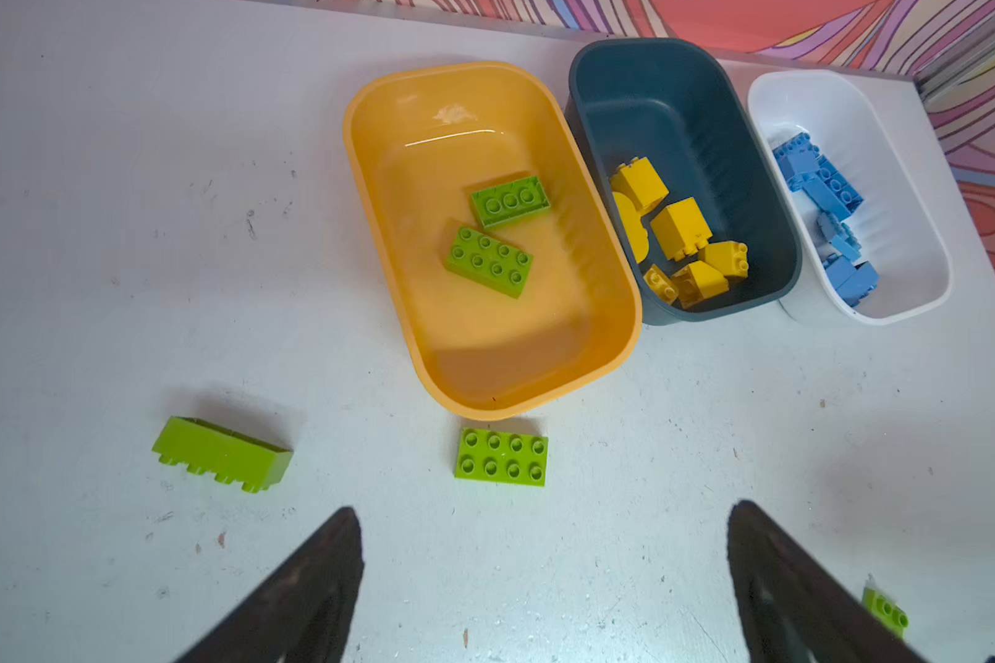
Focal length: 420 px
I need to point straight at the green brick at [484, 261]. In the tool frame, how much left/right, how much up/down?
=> 1.6 inches left, 1.4 inches down
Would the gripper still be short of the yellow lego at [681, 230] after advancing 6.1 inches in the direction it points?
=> yep
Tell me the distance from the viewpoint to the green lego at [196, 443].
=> 9.5 inches
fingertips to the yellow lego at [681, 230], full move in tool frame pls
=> 5.1 inches right, 1.1 inches down, 11.4 inches forward
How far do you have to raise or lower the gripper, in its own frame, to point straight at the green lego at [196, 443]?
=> 3.7 inches down
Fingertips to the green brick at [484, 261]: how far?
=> 9.7 inches
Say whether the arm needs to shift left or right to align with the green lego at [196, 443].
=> left
